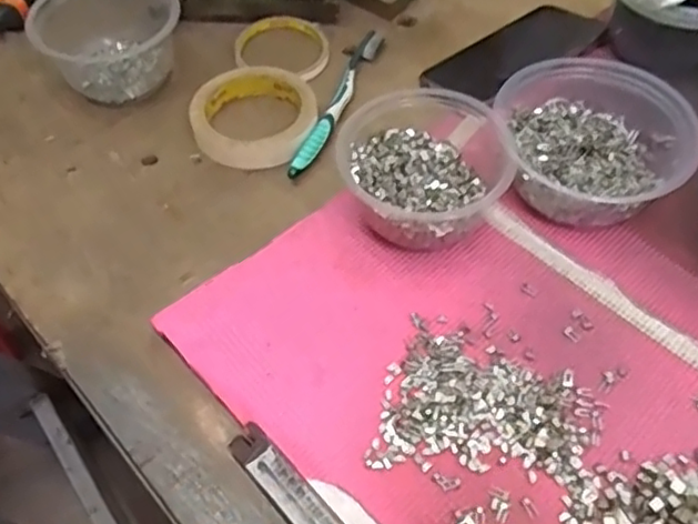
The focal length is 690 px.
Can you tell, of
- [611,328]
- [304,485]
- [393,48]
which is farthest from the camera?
[393,48]

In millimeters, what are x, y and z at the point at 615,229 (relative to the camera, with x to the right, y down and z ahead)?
(185, -23, 478)

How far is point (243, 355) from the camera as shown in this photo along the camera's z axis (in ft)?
1.407

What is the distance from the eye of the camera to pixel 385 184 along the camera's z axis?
45.6 centimetres

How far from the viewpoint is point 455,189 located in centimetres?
47.1

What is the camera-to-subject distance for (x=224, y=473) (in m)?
0.394

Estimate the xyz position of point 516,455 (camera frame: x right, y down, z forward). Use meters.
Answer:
(0.094, 0.109, 0.384)

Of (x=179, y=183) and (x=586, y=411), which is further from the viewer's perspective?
(x=179, y=183)

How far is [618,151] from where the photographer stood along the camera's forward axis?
1.655ft

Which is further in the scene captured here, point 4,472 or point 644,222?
point 4,472

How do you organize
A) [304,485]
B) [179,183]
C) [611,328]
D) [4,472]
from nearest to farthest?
[304,485]
[611,328]
[179,183]
[4,472]

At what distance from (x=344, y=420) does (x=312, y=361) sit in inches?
1.79

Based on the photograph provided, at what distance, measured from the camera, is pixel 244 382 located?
41.8 cm

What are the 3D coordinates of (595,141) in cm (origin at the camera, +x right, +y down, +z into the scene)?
(18.1, -8.8, 50.6)

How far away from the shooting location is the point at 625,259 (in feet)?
1.527

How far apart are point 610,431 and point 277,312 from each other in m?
0.214

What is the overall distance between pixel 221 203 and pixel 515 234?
21.6 cm

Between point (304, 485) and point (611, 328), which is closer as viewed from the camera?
point (304, 485)

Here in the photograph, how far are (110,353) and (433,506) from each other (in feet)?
0.744

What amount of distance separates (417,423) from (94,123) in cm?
36.3

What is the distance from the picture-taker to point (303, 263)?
0.473 m

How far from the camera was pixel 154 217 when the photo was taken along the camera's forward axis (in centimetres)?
50.9

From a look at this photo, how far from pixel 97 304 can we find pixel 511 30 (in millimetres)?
449
